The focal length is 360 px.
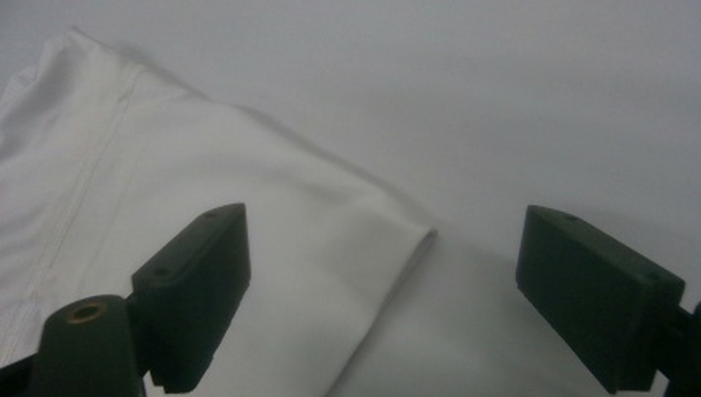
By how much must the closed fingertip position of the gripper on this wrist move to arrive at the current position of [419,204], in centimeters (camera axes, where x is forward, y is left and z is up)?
(2.2, -1.7, 0.4)

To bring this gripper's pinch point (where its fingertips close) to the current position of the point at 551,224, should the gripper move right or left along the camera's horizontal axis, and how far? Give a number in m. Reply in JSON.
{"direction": "right", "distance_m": 0.037}

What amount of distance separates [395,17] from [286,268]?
131 millimetres

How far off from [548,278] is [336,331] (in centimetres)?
7.0

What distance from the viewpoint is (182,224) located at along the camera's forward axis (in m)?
0.154

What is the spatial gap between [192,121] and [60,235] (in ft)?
0.270

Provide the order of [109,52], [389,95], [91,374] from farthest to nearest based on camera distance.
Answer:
[109,52] > [389,95] > [91,374]

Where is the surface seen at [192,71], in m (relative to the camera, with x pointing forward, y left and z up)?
(0.195, 0.086, 0.069)

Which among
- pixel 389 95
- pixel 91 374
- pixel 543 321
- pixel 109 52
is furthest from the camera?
pixel 109 52

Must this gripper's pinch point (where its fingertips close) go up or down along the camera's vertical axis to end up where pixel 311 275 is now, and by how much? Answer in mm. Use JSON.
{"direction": "down", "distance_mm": 22}

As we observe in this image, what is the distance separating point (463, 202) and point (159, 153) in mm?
137

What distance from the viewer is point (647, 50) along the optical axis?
0.138 metres

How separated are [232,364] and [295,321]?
1.05 inches

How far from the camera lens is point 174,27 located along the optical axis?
21.5cm

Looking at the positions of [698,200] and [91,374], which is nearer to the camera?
[91,374]

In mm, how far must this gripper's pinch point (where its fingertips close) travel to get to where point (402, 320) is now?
36

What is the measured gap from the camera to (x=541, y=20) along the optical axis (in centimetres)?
15.5

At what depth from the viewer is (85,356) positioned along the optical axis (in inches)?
1.97

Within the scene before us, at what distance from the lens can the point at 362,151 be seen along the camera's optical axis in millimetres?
149

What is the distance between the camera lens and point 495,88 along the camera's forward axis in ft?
0.482

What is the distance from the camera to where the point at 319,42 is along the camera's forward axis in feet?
0.594

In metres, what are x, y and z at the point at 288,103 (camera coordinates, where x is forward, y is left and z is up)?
(0.169, 0.029, 0.045)

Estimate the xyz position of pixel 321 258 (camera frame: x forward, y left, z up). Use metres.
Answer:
(0.134, 0.011, -0.023)

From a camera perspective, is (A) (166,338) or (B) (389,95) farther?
(B) (389,95)

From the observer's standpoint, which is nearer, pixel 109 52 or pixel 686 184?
pixel 686 184

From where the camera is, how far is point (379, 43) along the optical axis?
0.171 metres
